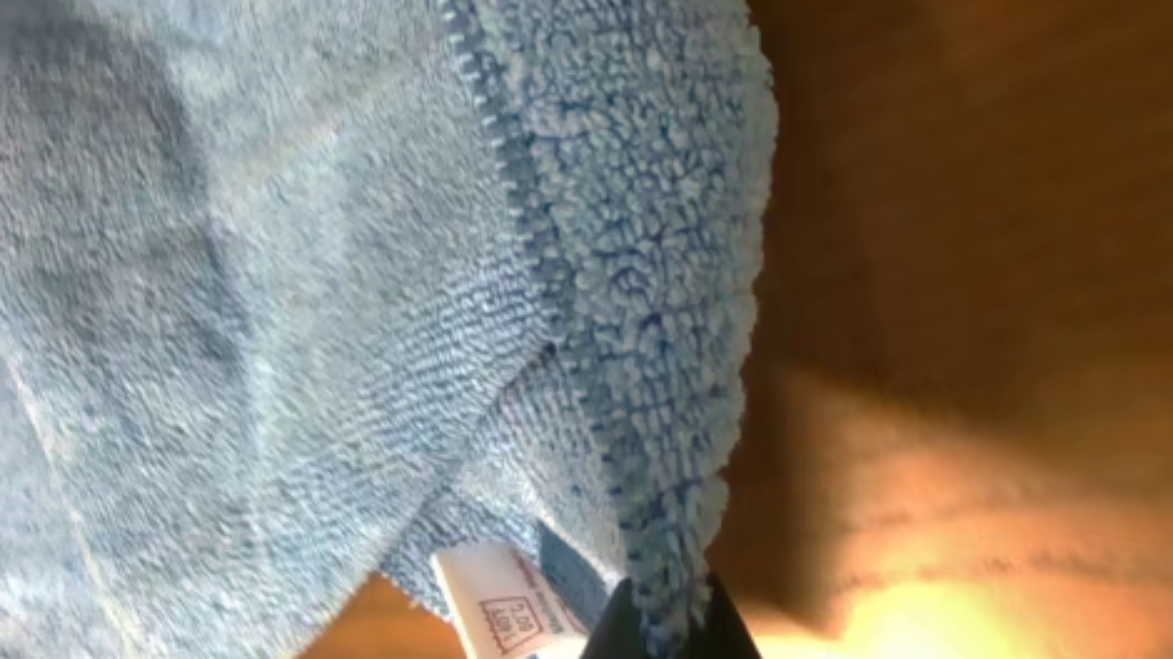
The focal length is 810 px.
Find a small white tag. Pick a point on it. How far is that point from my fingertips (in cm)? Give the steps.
Where the fingertips would meet: at (652, 635), depth ≈ 9.5 cm
Small white tag: at (492, 612), depth ≈ 13.4 cm
Ahead = object depth - fingertip depth = 13.4 - 9.5 = 3.9 cm
Right of the fingertips ≈ -2.7 cm
Down from the fingertips ≈ 1.1 cm
Straight-line distance = √(ahead² + right² + down²) = √(3.9² + (-2.7)² + 1.1²) = 4.9 cm
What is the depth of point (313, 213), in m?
0.143
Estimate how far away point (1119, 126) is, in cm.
10.1
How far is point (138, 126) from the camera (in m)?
0.159
